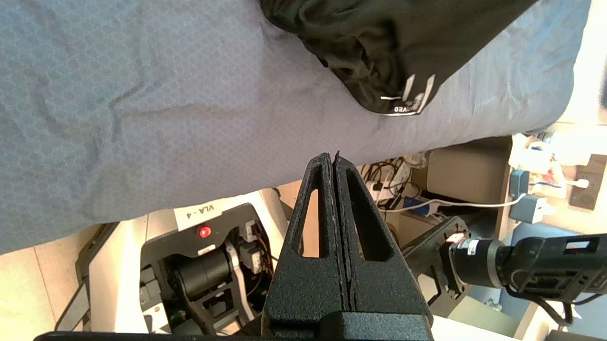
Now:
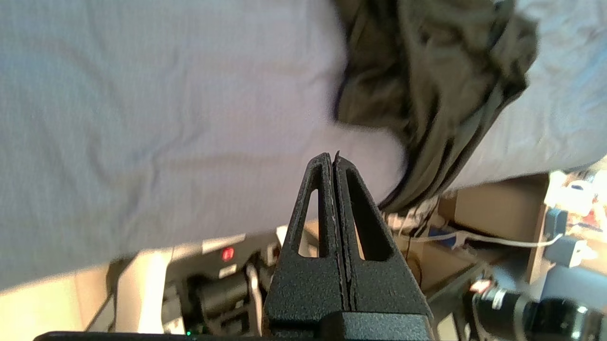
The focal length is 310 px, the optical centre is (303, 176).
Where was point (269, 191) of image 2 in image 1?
[242, 146]
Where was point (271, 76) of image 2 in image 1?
[236, 18]
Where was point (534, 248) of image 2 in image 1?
[500, 208]
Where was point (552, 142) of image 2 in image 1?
[514, 102]
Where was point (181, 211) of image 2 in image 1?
[149, 167]
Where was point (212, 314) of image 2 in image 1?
[194, 296]
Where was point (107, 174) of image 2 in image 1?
[60, 122]
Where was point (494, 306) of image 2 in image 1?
[469, 252]
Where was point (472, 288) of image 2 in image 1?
[448, 240]
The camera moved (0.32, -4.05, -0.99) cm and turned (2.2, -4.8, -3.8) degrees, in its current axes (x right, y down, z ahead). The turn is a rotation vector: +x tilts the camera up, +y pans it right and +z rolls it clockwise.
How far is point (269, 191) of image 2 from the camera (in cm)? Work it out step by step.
Same point in image 1: (242, 146)
Lens distortion: small
Corrected for the turn = (242, 146) rotated by (-2.2, 4.8, 3.8) degrees = (270, 155)
Shift in y = 155 - 191 = -36 px
Pixels from centre = 155 - 176 = -21 px
Depth = (focal length * move down - pixels from centre * move ahead) / shift = (310 * (-4.05) - (-21) * (-0.99)) / (-36) = (-1255.5 - 20.79) / (-36) = -1276.29 / (-36) = 35.5 cm
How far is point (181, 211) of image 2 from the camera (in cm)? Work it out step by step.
Same point in image 1: (149, 167)
Lens distortion: small
Corrected for the turn = (149, 167) rotated by (-2.2, 4.8, 3.8) degrees = (181, 170)
Shift in y = 170 - 211 = -41 px
Pixels from centre = 170 - 176 = -6 px
Depth = (focal length * move down - pixels from centre * move ahead) / shift = (310 * (-4.05) - (-6) * (-0.99)) / (-41) = (-1255.5 - 5.94) / (-41) = -1261.44 / (-41) = 30.8 cm
